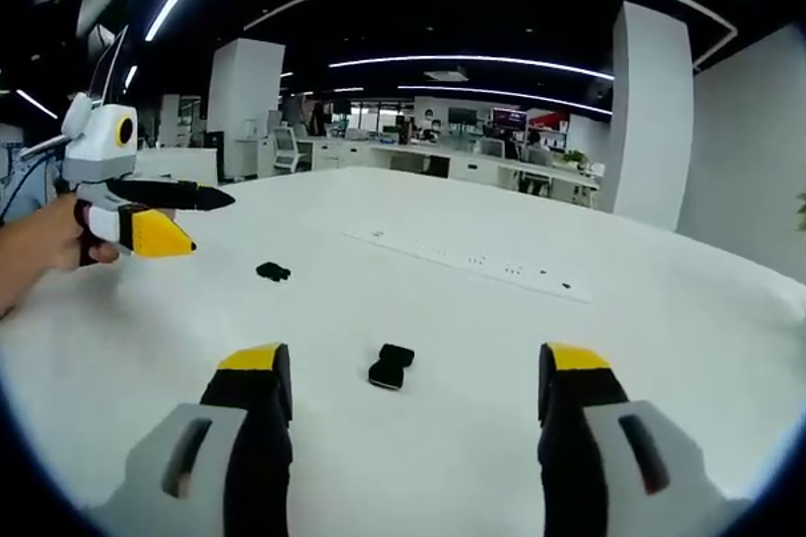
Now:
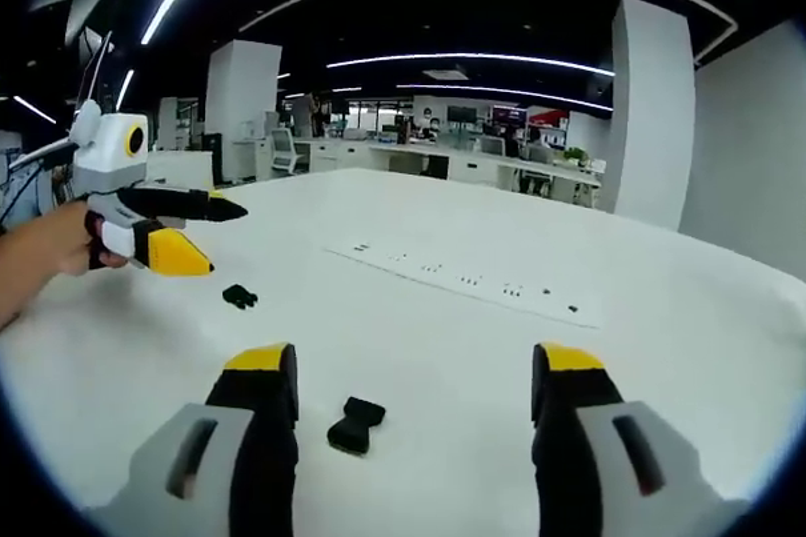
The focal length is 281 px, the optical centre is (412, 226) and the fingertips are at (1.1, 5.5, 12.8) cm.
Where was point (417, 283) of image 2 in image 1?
[428, 262]
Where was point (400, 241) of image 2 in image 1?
[410, 229]
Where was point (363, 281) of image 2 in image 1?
[376, 262]
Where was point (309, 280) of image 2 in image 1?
[332, 259]
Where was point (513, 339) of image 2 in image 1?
[513, 316]
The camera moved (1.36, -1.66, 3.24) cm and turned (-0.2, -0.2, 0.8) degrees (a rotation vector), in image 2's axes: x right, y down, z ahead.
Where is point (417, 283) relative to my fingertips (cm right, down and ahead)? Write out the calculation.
Match in image 1: (428, 262)
Lens distortion: small
Corrected for the turn = (428, 262) rotated by (0.2, 0.2, -0.8) degrees = (429, 261)
Disparity in y = 261 - 283 = -22 px
Pixels from centre = 261 - 226 = 35 px
Depth = (focal length * move down - pixels from centre * move ahead) / disparity = (281 * (-1.66) - 35 * 3.24) / (-22) = (-466.46 - 113.4) / (-22) = -579.86 / (-22) = 26.4 cm
Right of the camera = (x - centre x) * depth / focal length = (417 - 412) * 26.4 / 281 = 0.5 cm
Down from the camera = (y - centre y) * depth / focal length = (283 - 226) * 26.4 / 281 = 5.4 cm
Offset = (right, down, depth) - fingertips = (0.5, 5.4, 26.4) - (1.1, 5.5, 12.8) = (-0.6, -0.1, 13.6) cm
Between the fingers? no
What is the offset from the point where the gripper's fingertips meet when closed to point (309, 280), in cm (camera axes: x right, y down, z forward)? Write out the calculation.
Match in image 1: (332, 259)
Lens distortion: too large to triangulate
Depth by eye ~ 23.9 cm
Right of the camera ~ -9.3 cm
Down from the camera ~ 4.9 cm
Offset = (right, down, depth) - fingertips = (-9.3, 4.9, 23.9) - (1.1, 5.5, 12.8) = (-10.4, -0.6, 11.1) cm
Between the fingers? no
